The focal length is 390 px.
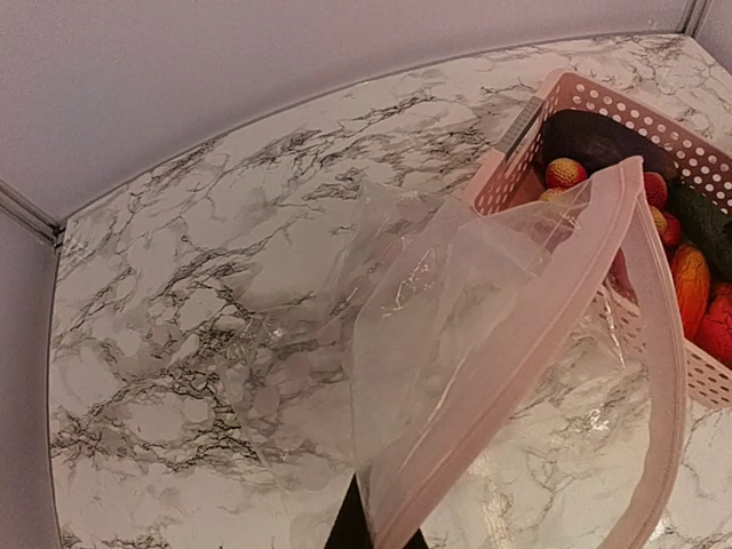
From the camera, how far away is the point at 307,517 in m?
0.27

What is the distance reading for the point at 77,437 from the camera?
33.2cm

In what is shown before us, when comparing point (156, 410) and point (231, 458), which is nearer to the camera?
point (231, 458)

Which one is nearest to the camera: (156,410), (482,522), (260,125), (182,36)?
(482,522)

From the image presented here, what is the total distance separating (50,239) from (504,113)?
0.72 m

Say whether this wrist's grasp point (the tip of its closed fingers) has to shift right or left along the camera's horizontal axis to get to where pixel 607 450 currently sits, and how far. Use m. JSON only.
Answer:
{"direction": "right", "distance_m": 0.185}

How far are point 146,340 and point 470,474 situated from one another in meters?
0.34

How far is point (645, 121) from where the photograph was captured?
0.28 metres

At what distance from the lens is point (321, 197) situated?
39.1 centimetres

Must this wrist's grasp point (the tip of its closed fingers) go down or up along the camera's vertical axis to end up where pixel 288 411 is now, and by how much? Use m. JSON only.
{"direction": "down", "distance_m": 0.056}

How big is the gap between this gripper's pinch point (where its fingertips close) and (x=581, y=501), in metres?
0.24

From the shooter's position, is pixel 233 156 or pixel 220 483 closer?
pixel 220 483

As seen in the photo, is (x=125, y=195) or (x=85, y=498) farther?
(x=125, y=195)

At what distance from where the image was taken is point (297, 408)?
0.31 m

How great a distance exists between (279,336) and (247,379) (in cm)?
4.9

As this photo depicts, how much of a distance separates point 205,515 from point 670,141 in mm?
555

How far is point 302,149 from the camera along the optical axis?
1.399 ft

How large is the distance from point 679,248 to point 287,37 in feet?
1.56

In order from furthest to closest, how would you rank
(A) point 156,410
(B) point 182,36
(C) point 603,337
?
1. (B) point 182,36
2. (A) point 156,410
3. (C) point 603,337

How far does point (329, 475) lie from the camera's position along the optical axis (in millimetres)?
282

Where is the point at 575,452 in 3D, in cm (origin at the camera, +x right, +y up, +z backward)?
(15.8, -13.3, -25.3)

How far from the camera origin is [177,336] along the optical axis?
35.7 cm

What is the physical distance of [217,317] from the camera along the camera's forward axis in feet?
1.17

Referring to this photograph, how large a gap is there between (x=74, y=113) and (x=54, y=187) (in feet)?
0.50

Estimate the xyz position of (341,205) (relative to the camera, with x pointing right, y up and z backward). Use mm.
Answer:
(-32, 77, -382)

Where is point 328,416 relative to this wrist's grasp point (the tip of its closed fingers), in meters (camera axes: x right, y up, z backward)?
(-0.037, -0.056, -0.207)

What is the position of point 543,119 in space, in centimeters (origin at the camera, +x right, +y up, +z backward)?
(15.9, 15.2, -31.5)
